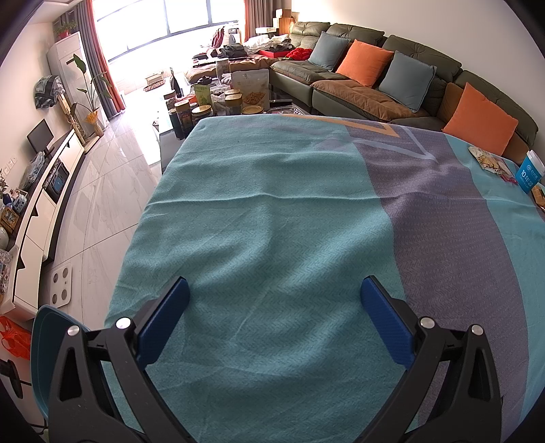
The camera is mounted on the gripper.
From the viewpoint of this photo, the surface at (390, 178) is 162 mm away.
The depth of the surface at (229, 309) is 104 mm.
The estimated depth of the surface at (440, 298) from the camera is 100 mm.
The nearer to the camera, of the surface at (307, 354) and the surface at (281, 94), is the surface at (307, 354).
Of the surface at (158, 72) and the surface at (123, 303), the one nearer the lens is the surface at (123, 303).
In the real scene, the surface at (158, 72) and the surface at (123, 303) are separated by 4871 mm, point to point.
